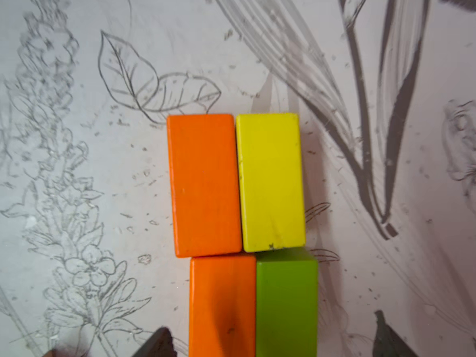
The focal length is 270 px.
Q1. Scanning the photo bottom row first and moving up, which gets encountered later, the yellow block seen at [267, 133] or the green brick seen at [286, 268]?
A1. The yellow block.

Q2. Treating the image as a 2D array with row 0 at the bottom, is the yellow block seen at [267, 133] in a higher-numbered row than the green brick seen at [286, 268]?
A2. Yes.

